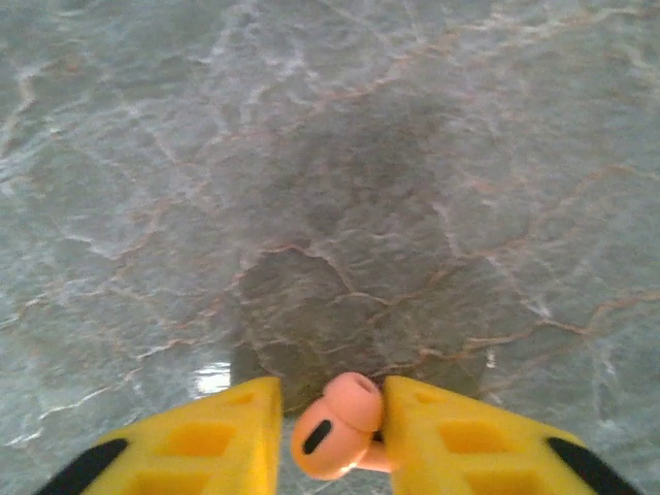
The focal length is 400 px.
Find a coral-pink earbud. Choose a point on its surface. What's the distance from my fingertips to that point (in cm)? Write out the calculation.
Where the fingertips would meet: pixel (335, 395), depth ≈ 9.3 cm
Coral-pink earbud: pixel (333, 442), depth ≈ 8.3 cm
Ahead = object depth − fingertip depth = 8.3 − 9.3 = -1.0 cm
Right of the fingertips ≈ 0.0 cm
Down from the fingertips ≈ 0.6 cm
Distance = √(ahead² + right² + down²) = √((-1.0)² + 0.0² + 0.6²) = 1.2 cm
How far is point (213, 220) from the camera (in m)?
0.086
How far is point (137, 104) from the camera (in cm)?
8.2
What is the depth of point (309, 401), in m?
0.094
